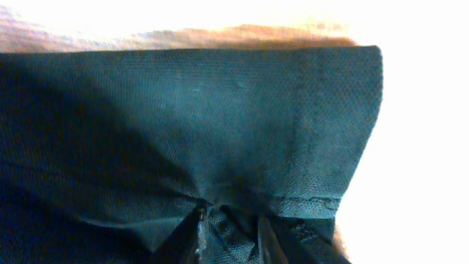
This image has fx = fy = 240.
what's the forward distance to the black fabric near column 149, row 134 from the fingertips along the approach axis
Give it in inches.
0.6 in
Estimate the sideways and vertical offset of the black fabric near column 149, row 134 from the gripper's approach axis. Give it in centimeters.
left: 3.4 cm, then up: 3.0 cm
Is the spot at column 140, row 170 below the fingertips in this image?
no
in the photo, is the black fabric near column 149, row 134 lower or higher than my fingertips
higher
